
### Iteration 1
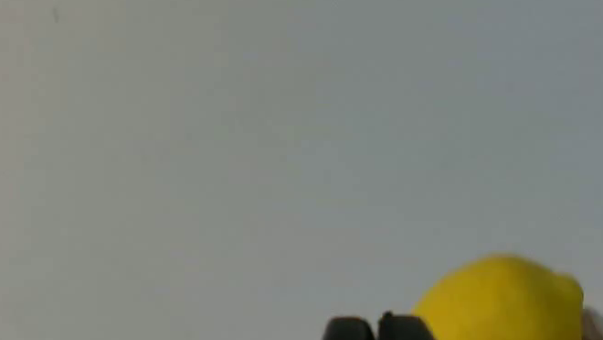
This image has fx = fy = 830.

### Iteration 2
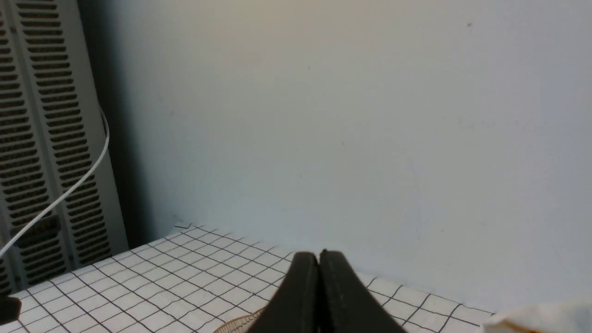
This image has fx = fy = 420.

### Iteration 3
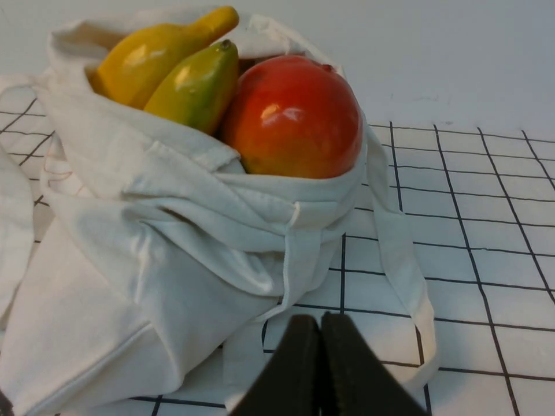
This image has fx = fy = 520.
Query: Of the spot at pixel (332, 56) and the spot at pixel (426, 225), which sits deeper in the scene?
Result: the spot at pixel (332, 56)
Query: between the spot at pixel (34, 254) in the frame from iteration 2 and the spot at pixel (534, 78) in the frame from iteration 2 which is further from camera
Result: the spot at pixel (34, 254) in the frame from iteration 2
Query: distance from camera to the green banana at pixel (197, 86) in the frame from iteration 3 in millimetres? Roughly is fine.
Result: 219 mm
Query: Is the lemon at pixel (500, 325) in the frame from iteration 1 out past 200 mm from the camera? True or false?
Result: true
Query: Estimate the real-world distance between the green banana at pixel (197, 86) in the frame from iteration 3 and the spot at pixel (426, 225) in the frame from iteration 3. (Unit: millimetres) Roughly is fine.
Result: 248 mm
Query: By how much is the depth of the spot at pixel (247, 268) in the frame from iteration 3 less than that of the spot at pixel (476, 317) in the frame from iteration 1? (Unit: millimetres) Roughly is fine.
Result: 73 mm
